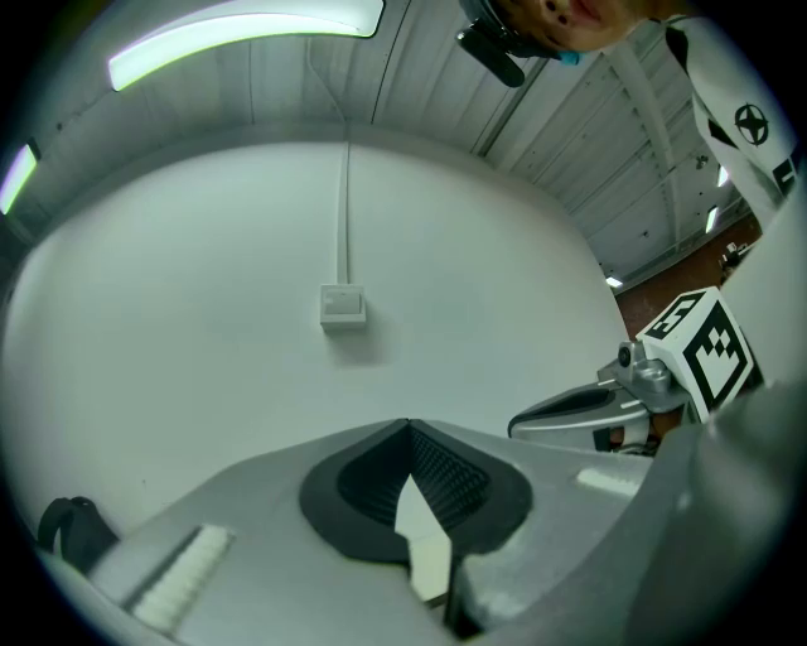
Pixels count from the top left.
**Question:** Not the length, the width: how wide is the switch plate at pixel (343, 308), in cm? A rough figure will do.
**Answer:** 8 cm

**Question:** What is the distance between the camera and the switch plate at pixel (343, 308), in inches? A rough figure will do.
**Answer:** 13 in

